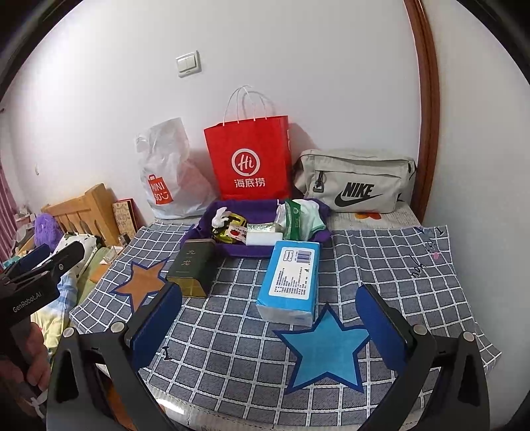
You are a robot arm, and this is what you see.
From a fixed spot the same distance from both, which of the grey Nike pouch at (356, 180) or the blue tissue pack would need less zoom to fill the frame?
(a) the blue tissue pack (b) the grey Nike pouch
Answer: b
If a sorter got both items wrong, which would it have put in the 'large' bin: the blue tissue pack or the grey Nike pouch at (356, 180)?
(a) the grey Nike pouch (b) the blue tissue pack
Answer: b
